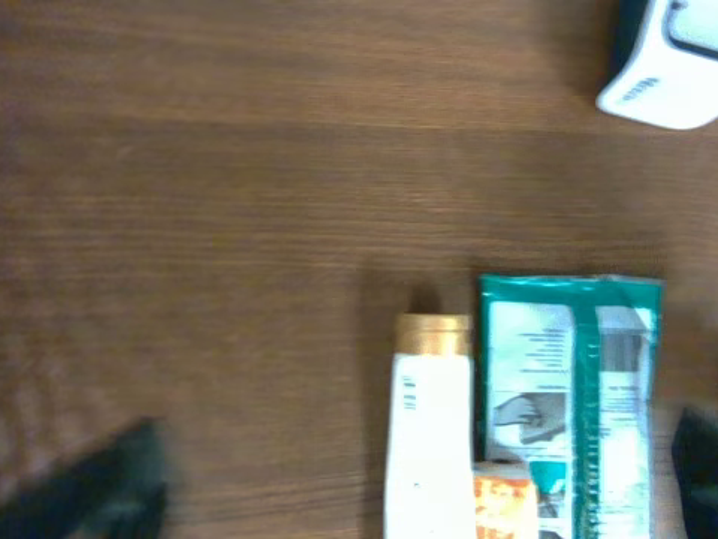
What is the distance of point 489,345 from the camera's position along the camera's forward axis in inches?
13.22

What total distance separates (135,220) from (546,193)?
0.959 feet

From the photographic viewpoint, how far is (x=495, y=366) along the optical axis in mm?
334

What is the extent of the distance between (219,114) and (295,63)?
0.065m

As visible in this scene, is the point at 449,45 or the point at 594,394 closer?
the point at 594,394

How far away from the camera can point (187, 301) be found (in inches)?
13.22

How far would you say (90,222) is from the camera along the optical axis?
33.4 centimetres

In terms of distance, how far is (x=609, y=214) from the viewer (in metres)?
0.361

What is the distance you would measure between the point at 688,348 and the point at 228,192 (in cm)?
36.9

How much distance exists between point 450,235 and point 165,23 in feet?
0.808

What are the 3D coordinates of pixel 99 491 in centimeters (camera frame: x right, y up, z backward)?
(-3.9, -3.3, -7.6)

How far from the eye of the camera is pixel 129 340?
332 mm

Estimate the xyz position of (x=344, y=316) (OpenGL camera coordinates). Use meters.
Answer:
(-0.009, -0.033, -0.342)

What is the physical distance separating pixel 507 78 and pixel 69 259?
1.090ft

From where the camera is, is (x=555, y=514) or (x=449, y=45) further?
(x=449, y=45)

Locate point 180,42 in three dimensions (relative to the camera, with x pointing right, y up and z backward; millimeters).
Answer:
(-122, 156, -345)

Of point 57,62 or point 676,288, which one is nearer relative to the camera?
point 57,62

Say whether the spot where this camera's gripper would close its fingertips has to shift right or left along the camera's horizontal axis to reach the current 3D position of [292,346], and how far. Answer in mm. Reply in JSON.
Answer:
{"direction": "left", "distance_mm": 53}

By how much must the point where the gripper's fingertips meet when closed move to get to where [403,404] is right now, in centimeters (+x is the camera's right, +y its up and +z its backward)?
(2.0, -5.2, -21.1)

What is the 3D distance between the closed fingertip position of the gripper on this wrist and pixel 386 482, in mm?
250

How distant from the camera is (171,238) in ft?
1.107

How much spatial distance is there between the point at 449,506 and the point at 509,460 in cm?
5.8

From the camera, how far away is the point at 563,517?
12.72 inches

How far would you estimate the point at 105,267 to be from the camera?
33.4 cm

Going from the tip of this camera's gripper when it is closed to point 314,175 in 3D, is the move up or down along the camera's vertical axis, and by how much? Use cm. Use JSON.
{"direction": "up", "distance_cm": 10.0}
